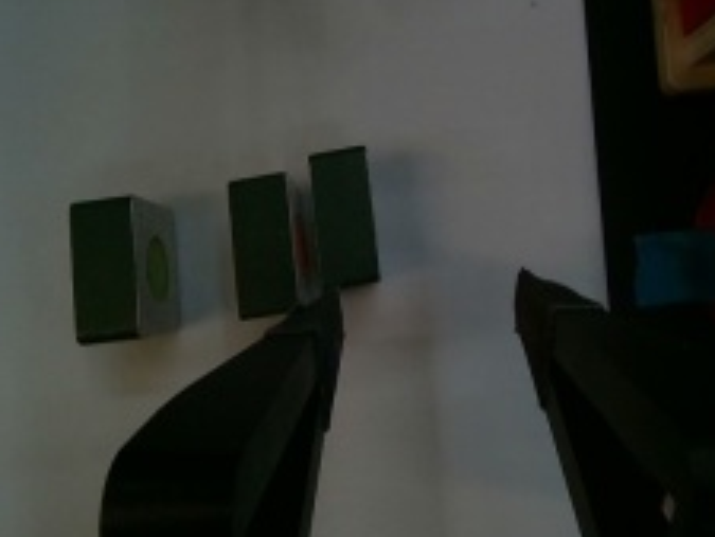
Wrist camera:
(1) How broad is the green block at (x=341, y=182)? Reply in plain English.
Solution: Around 2.1 cm, I'd say.
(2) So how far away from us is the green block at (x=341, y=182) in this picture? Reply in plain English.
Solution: Its depth is about 18.1 cm.
